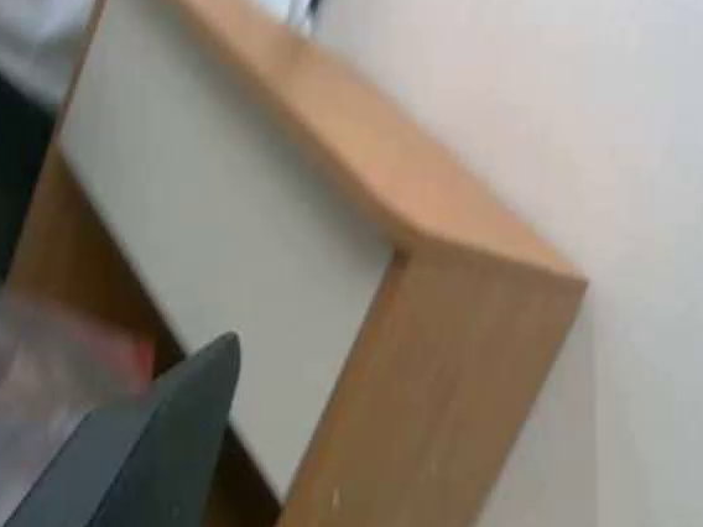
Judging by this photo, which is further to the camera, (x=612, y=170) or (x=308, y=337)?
(x=612, y=170)

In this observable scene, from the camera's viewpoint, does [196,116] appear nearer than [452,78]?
Yes

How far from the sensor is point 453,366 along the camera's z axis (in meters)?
0.447

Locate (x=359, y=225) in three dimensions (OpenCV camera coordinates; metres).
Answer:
(0.006, -0.017, 0.369)

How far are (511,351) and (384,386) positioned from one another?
176 millimetres

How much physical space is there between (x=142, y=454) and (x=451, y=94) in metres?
0.668

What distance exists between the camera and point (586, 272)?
1.966 ft

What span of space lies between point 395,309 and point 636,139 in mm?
360

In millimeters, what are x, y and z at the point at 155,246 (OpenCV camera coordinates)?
(-151, -9, 497)

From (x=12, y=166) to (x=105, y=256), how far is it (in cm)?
11.4

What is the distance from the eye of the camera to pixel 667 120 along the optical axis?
55.8cm

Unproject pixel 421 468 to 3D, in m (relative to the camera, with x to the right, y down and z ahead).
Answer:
(0.059, 0.127, 0.490)

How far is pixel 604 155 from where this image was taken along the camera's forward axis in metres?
0.597

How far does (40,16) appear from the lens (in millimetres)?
612

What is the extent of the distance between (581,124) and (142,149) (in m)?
0.424

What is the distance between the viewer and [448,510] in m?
0.583

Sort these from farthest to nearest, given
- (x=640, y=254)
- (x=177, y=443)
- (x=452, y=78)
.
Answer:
1. (x=452, y=78)
2. (x=640, y=254)
3. (x=177, y=443)

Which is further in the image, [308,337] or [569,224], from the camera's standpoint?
[569,224]

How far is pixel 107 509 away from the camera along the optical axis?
84 mm

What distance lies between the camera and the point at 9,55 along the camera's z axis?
24.02 inches

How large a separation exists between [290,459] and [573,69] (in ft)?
1.443

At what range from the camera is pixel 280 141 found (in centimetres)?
41.4

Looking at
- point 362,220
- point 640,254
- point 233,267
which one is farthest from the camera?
point 640,254
